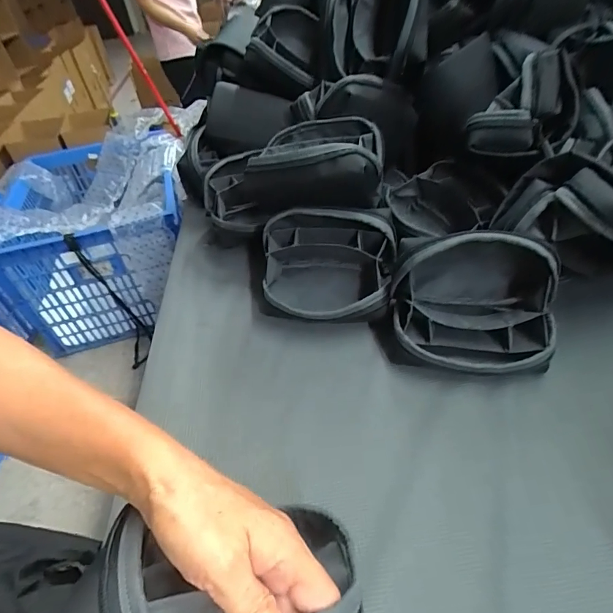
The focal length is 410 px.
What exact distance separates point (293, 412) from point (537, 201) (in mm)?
345

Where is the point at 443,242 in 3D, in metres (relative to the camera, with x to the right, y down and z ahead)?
(0.139, -0.065, 0.413)

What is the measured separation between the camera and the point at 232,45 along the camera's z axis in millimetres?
838

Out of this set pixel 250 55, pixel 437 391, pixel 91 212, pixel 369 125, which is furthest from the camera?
pixel 91 212

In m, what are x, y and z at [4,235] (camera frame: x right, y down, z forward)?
(-1.148, -0.271, 1.552)

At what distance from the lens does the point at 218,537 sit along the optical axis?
185mm

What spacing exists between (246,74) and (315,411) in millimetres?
679

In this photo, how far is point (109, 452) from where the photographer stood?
8.28 inches

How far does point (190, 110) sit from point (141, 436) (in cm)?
254.3

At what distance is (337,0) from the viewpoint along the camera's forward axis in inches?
23.02

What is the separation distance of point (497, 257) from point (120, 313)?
5.379 ft

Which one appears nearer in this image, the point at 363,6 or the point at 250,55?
the point at 363,6

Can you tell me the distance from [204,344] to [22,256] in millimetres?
1349

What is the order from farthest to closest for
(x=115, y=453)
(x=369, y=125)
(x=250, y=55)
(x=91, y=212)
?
(x=91, y=212) → (x=250, y=55) → (x=369, y=125) → (x=115, y=453)

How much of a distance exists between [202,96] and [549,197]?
2.418 meters

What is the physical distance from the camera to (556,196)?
409 millimetres

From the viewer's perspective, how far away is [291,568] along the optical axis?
0.195 metres

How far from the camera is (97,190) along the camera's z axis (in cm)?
219.9

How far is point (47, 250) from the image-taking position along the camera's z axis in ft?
4.909

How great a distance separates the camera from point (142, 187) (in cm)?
207.8

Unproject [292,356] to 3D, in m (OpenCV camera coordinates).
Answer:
(-0.016, 0.061, 0.495)

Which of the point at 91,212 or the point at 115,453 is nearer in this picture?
the point at 115,453

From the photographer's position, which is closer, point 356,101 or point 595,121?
point 356,101
